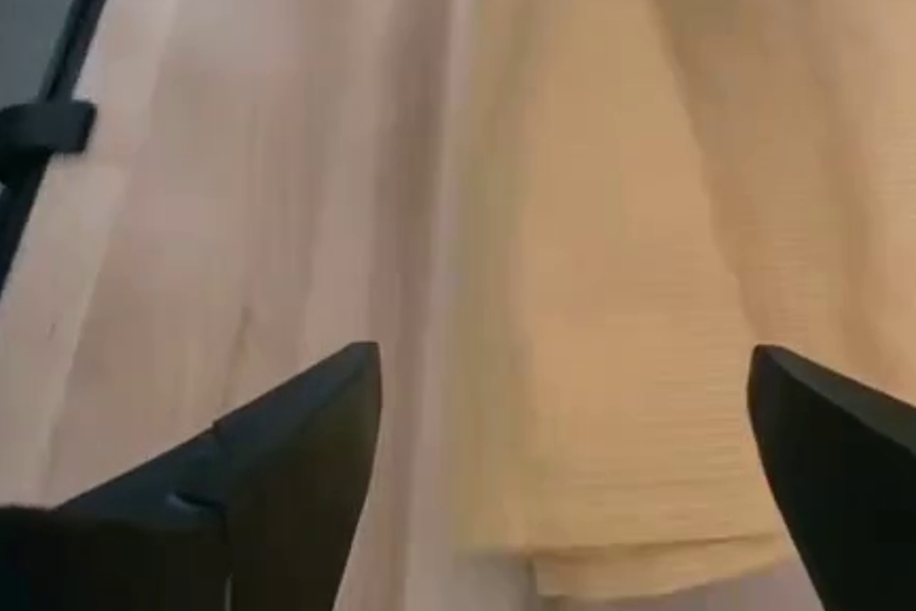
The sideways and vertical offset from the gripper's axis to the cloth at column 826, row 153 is 10.2 cm to the right and 0.4 cm up.
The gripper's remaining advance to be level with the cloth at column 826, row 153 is 14.2 cm.
